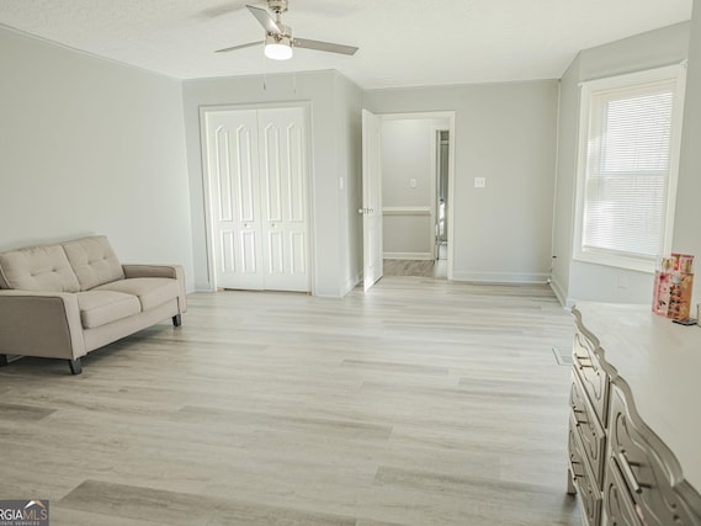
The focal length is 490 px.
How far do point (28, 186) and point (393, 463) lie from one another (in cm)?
354

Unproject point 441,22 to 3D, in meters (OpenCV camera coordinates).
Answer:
(0.69, -1.83, 3.70)

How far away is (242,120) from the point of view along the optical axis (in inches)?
226

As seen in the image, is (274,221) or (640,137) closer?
(640,137)

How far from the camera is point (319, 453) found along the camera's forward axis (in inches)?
94.4

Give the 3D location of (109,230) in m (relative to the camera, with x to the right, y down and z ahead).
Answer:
(-2.33, -0.31, 4.79)

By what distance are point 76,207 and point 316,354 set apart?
2.53 m

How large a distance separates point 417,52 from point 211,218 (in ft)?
10.2

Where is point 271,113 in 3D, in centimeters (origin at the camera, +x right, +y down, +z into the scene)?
(-90, -171, 562)

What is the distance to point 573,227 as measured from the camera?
4.88 m

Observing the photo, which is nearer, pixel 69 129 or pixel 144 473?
pixel 144 473

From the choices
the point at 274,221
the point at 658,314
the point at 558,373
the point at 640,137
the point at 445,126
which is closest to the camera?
the point at 658,314

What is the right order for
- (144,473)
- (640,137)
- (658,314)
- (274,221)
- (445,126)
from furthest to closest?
(445,126) > (274,221) > (640,137) > (144,473) > (658,314)

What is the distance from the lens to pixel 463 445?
2.43 metres

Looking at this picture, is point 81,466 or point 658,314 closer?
point 658,314

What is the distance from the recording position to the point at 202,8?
3383 mm

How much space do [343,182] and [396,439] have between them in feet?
11.8

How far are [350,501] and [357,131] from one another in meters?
4.85

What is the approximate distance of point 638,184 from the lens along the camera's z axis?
4.24 m

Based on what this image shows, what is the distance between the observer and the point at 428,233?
321 inches

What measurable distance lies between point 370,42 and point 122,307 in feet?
9.73

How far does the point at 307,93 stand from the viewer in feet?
17.7

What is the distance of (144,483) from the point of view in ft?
7.22
